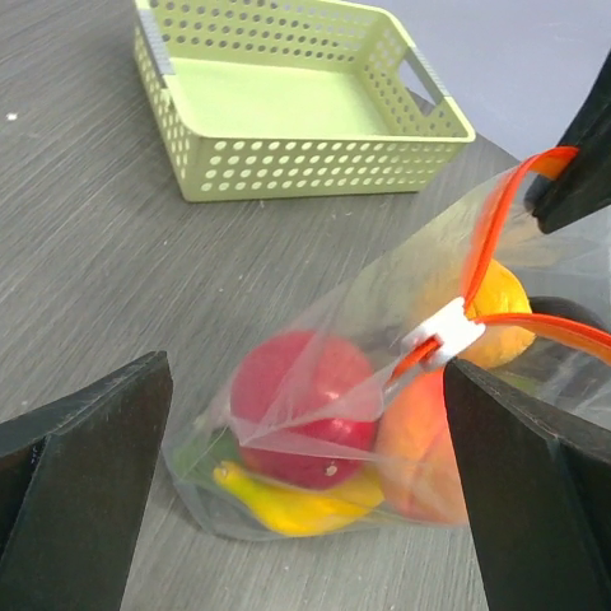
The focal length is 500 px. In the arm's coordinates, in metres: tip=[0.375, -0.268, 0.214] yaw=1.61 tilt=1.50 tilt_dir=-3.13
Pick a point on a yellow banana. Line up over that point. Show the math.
Yellow banana: at (294, 512)
Where the gripper would land: (210, 500)
Error right in the image ≈ 0.035 m
Error up in the image ≈ -0.013 m
Image right, in the arm's axes = (cos(yaw), sin(yaw)) = (cos(1.61), sin(1.61)) = (-0.039, 0.999)
Image up, in the arm's axes = (-sin(yaw), cos(yaw)) = (-0.999, -0.039)
Move = error right · image right + error up · image up = 0.035 · (-0.039, 0.999) + (-0.013) · (-0.999, -0.039) = (0.012, 0.035) m
Goal = tip + move = (0.375, -0.268) + (0.012, 0.035) = (0.387, -0.233) m
Length of the move = √(0.012² + 0.035²) = 0.037 m
Lined up before moving (within 0.02 m)? 0.037 ≥ 0.02, so no
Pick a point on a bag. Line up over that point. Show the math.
Bag: at (322, 438)
Where the gripper would land: (210, 500)
Error right in the image ≈ 0.031 m
Error up in the image ≈ 0.007 m
Image right, in the arm's axes = (cos(yaw), sin(yaw)) = (cos(1.61), sin(1.61)) = (-0.039, 0.999)
Image up, in the arm's axes = (-sin(yaw), cos(yaw)) = (-0.999, -0.039)
Move = error right · image right + error up · image up = 0.031 · (-0.039, 0.999) + 0.007 · (-0.999, -0.039) = (-0.008, 0.031) m
Goal = tip + move = (0.375, -0.268) + (-0.008, 0.031) = (0.367, -0.237) m
Length of the move = √((-0.008)² + 0.031²) = 0.032 m
Lined up before moving (within 0.02 m)? 0.032 ≥ 0.02, so no
